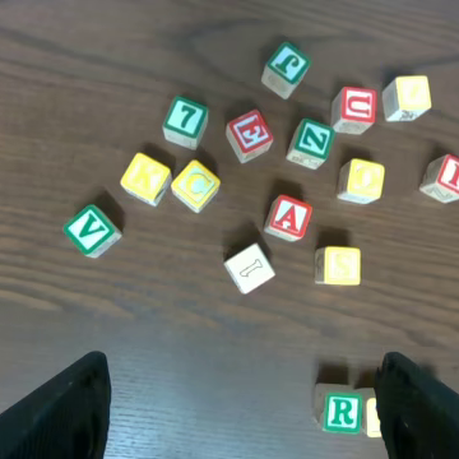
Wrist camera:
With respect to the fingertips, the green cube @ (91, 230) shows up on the left side of the frame.
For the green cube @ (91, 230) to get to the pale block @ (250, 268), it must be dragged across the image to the right.
